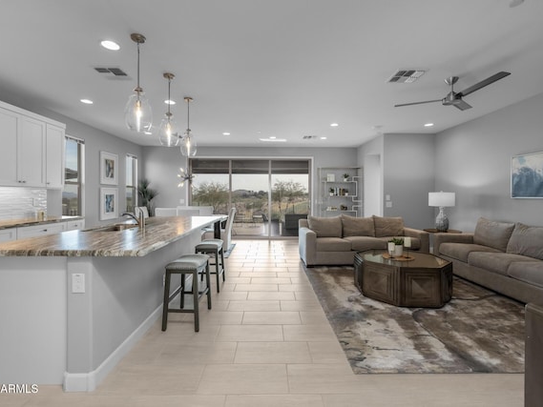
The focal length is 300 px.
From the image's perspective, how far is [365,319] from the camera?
3047 millimetres

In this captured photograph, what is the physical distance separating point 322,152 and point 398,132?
2.44 metres

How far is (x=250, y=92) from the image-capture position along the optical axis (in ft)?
13.7

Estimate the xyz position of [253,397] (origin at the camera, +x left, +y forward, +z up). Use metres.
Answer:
(0.11, 1.89, -1.21)

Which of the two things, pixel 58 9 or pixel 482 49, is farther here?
pixel 482 49

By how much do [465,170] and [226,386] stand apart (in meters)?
5.84

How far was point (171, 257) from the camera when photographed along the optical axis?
363cm

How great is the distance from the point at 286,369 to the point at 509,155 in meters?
4.89

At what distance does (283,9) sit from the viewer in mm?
2286

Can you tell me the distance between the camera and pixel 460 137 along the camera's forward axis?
5941mm

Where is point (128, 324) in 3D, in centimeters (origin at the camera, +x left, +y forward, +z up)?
(116, 249, -99)

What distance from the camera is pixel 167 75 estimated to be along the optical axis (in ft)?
11.6

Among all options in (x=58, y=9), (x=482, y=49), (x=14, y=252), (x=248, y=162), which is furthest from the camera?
(x=248, y=162)

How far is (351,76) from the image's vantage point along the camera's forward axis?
3.57 metres

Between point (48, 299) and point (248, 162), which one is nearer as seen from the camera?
point (48, 299)

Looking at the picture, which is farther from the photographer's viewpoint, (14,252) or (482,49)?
(482,49)

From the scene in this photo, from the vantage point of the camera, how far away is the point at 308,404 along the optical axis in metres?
1.83

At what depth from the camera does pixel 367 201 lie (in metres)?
8.14

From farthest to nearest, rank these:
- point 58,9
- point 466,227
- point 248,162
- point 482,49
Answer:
point 248,162
point 466,227
point 482,49
point 58,9

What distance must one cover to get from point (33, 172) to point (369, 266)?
473 cm

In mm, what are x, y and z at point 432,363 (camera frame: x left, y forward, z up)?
(-1203, 2240, -1194)

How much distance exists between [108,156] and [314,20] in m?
5.86

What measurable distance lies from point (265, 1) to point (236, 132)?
4541 millimetres
